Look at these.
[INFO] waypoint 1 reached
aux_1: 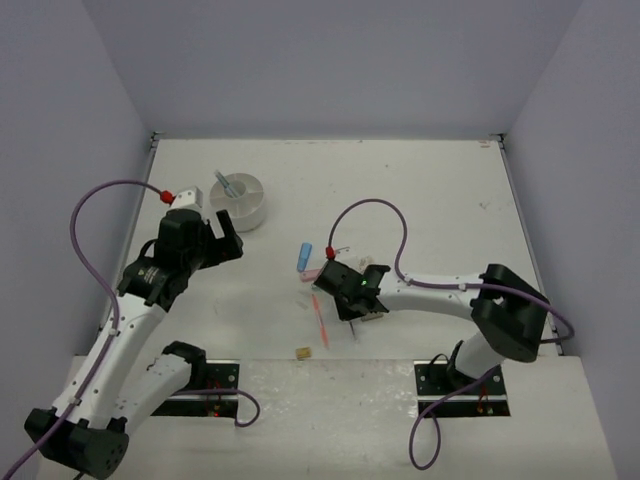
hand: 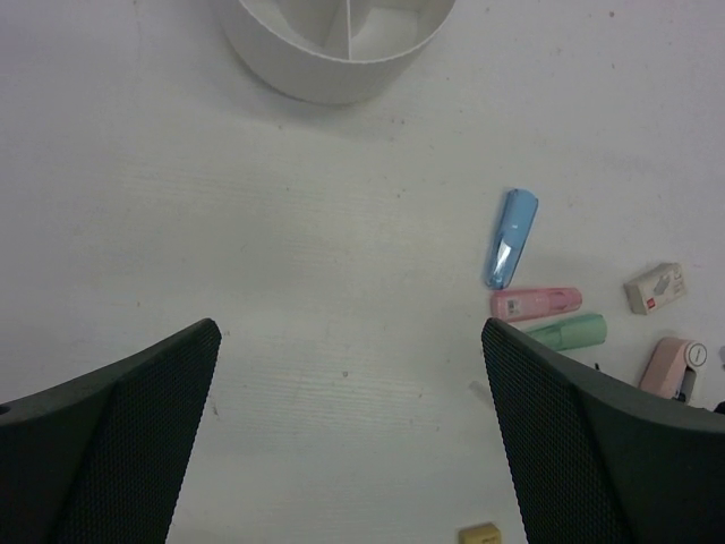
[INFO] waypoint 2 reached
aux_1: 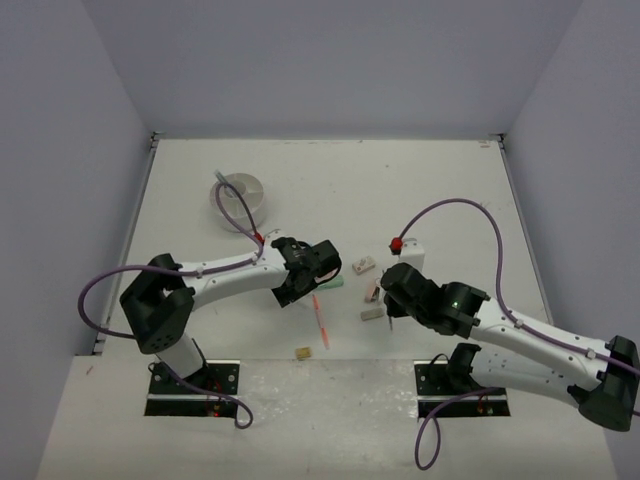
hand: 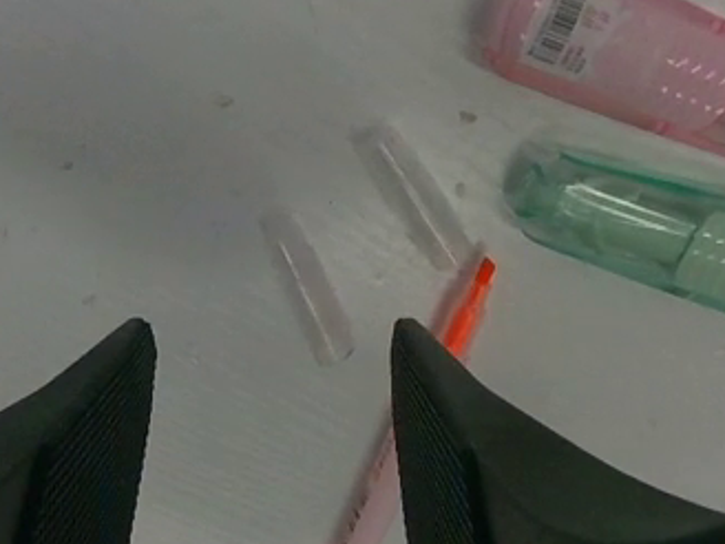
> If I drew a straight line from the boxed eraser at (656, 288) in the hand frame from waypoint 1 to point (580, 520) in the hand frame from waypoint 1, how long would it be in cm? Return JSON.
{"result_cm": 38.2}
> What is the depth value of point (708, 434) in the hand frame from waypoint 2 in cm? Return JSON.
{"result_cm": 22.3}
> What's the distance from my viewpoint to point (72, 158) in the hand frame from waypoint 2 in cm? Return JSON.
{"result_cm": 17.7}
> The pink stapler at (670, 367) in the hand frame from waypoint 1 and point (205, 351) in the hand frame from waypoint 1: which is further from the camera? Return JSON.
{"result": "pink stapler at (670, 367) in the hand frame from waypoint 1"}
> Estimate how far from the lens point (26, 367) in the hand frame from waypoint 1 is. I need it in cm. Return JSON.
{"result_cm": 28.3}
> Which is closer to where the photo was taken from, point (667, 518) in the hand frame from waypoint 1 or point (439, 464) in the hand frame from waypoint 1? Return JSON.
{"result": "point (667, 518) in the hand frame from waypoint 1"}
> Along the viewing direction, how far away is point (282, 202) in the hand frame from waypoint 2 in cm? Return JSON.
{"result_cm": 18.6}
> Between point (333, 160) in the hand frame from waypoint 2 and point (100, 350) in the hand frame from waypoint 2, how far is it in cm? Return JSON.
{"result_cm": 7.2}
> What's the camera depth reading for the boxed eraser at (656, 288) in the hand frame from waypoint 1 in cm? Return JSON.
{"result_cm": 39.8}
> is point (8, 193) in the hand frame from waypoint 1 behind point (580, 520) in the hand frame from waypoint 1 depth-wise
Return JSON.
{"result": true}
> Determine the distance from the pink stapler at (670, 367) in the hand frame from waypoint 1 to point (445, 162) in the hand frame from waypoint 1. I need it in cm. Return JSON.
{"result_cm": 27.7}
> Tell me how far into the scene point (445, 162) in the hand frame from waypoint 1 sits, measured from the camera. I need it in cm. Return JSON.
{"result_cm": 35.8}
